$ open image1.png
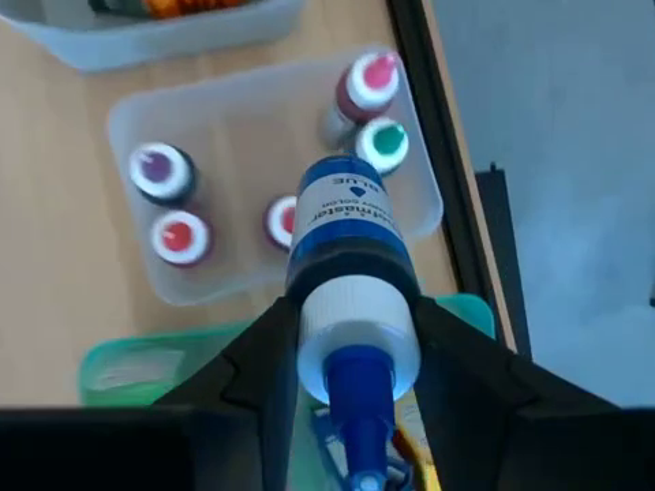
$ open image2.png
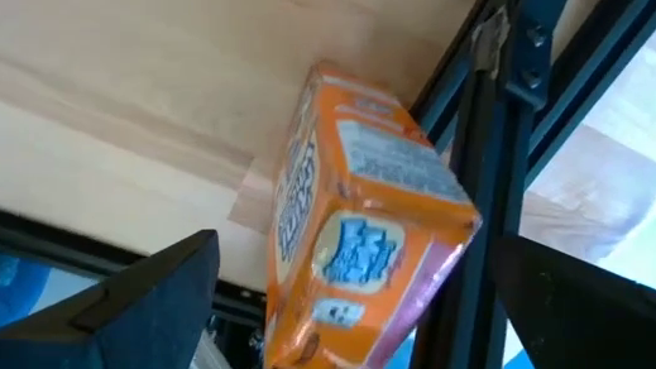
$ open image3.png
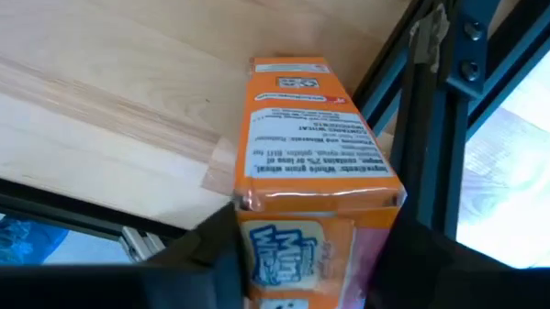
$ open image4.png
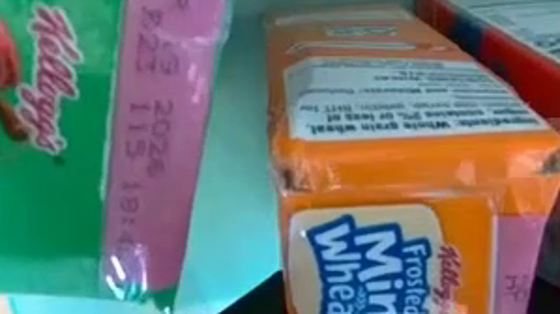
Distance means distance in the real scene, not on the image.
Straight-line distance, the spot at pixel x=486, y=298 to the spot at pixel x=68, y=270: 5.5 cm.
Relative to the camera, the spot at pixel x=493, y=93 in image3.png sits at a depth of 16.7 cm.
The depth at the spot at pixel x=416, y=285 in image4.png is 7.9 cm.
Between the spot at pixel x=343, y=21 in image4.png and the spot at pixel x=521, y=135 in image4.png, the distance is 8.6 cm.
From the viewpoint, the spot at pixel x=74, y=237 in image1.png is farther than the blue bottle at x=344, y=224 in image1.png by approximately 19.3 cm.
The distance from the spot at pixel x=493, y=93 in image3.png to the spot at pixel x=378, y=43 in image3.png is 7.1 cm.
